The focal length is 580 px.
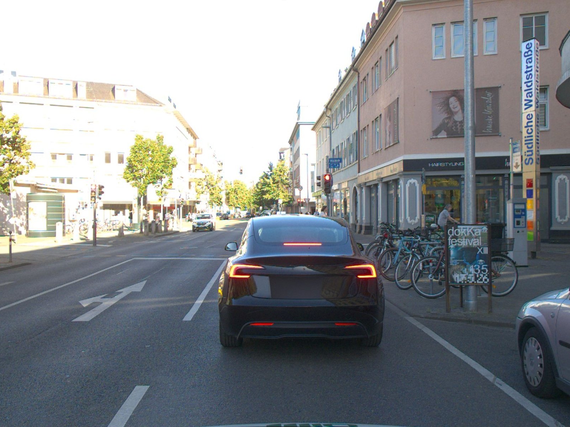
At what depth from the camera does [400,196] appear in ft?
91.6

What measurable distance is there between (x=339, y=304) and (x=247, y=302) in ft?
3.10

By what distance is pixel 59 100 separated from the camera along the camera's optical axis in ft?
257

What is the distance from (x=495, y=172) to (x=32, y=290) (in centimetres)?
2096

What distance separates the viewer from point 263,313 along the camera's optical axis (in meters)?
5.75

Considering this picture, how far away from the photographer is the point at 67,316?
8.42 metres

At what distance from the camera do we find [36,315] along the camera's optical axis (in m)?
8.76

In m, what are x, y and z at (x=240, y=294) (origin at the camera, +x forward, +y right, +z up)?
(5.91, -0.46, -0.79)

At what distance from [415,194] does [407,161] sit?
1.56m

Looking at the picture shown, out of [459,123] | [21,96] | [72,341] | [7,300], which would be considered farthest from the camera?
[21,96]

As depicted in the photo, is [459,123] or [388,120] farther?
[388,120]

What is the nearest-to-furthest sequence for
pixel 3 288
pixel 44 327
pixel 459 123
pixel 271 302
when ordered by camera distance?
pixel 271 302 < pixel 44 327 < pixel 3 288 < pixel 459 123

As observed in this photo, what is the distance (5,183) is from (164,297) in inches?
1057

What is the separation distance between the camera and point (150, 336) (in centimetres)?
708

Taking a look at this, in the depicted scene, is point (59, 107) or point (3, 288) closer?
point (3, 288)

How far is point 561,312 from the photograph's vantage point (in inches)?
179

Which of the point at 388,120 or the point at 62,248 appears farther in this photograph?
the point at 388,120

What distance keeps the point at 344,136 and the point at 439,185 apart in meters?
15.2

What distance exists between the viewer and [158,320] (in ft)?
26.6

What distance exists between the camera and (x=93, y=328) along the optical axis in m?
7.62

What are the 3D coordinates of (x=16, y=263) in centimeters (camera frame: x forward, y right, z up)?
(1838, -860, -152)

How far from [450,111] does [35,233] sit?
84.4ft

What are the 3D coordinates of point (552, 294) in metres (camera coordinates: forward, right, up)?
(4.93, 2.28, -0.66)
